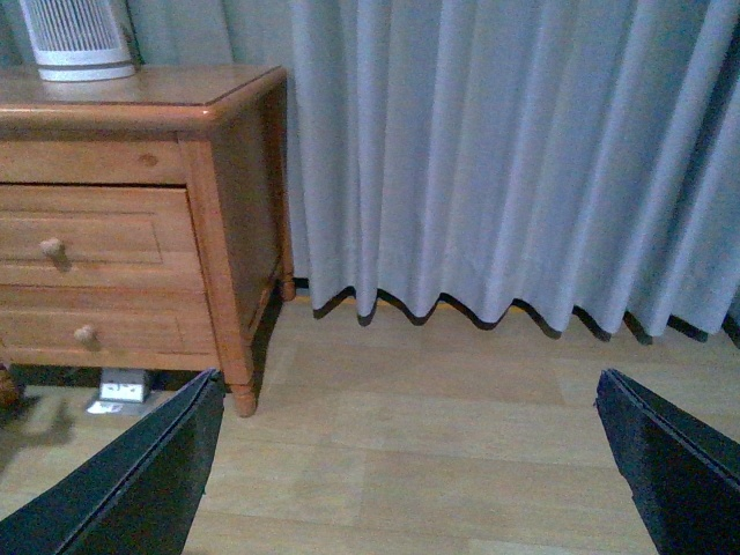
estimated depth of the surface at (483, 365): 924 millimeters
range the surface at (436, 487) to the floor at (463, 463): 63 millimeters
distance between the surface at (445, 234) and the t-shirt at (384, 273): can't see any t-shirt
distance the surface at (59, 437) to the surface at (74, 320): 243 millimeters
